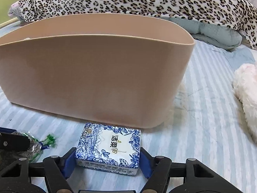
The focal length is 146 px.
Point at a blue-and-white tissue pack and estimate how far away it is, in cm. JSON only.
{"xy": [108, 147], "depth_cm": 12.5}
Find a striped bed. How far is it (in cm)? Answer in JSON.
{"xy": [196, 128], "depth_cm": 18.2}
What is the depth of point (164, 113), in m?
0.16
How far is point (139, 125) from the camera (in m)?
0.17
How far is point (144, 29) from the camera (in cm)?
24.1
